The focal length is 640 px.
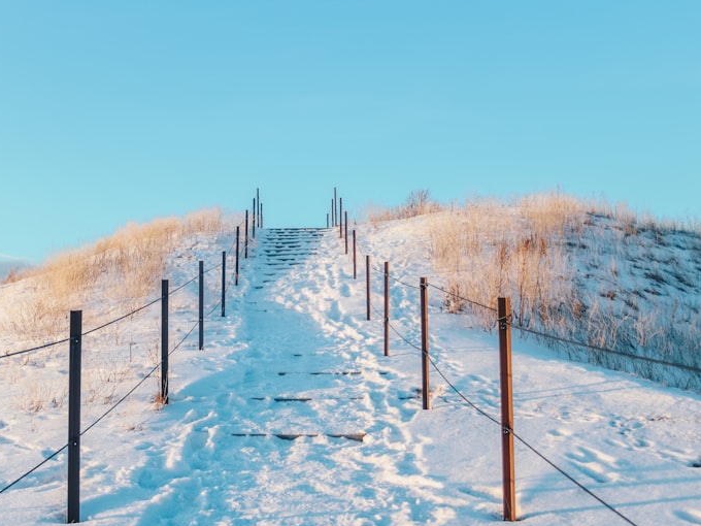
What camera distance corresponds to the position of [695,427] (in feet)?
20.3

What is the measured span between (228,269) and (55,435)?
10.3m

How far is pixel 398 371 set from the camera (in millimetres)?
8609

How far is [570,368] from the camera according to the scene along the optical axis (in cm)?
853

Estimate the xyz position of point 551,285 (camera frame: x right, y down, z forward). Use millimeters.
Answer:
(3724, 410, 12361)

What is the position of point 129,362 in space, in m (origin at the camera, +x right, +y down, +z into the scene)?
(-2.95, 1.33, 8.34)

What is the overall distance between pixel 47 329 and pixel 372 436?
6.87 meters

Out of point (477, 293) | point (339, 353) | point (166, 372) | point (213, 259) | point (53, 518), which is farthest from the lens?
point (213, 259)

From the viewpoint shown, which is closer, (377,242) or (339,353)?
(339,353)

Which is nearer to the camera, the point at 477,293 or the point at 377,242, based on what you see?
the point at 477,293

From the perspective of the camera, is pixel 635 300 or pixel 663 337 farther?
pixel 635 300

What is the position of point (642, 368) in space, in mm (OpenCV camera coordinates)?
(4267, 1548, 9860)

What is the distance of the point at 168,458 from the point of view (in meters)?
5.29

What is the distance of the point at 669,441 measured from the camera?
19.0 feet

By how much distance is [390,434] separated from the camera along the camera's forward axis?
246 inches

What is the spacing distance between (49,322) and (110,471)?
716 cm

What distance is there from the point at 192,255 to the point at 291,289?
3.42 m

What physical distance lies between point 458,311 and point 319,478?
23.2 feet

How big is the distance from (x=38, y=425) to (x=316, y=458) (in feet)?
9.12

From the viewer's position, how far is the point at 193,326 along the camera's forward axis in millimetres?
10623

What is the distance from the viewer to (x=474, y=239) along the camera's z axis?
15.1 metres

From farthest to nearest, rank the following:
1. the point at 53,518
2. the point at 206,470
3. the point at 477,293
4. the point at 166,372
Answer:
the point at 477,293 > the point at 166,372 > the point at 206,470 > the point at 53,518

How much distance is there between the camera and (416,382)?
26.5ft
